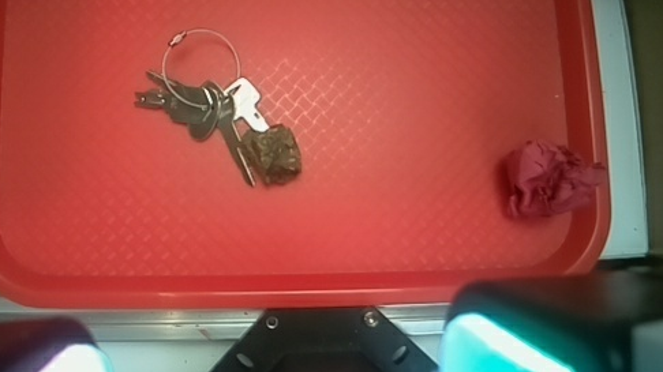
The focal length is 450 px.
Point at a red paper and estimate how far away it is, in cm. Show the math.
Position in the image: (553, 181)
Edge pixels: (511, 181), (606, 173)
Span in pixels = sqrt((606 - 511)**2 + (181 - 173)**2) = 95 px
Real span ~ 5.2 cm
Depth = focal length * real span / span in pixels = 450 * 5.2 / 95 = 24.6 cm
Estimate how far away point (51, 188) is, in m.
0.279
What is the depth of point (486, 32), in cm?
28.9
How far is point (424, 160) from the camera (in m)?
0.284
